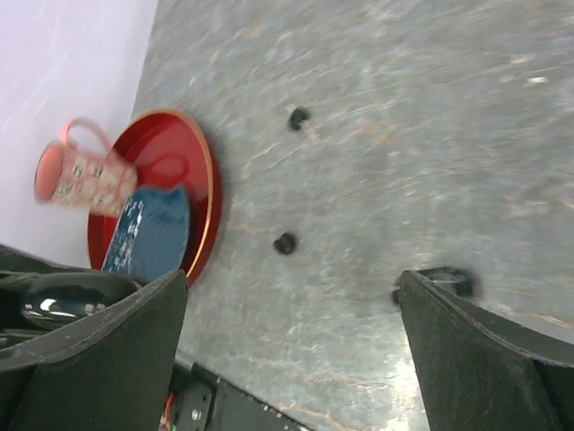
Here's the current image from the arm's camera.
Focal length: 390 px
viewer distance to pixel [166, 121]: 597 mm.
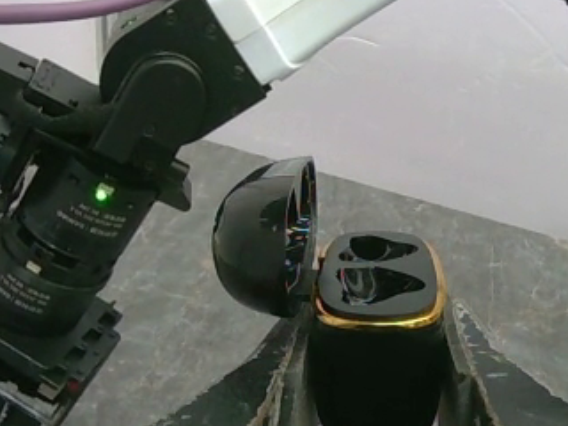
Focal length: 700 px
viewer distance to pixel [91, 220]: 349 mm.
